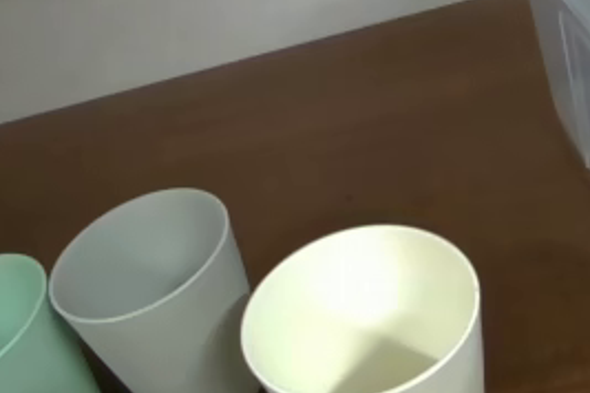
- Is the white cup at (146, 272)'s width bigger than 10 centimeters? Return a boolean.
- False
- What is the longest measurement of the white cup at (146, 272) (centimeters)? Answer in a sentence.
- I'd guess 10.1 centimeters.
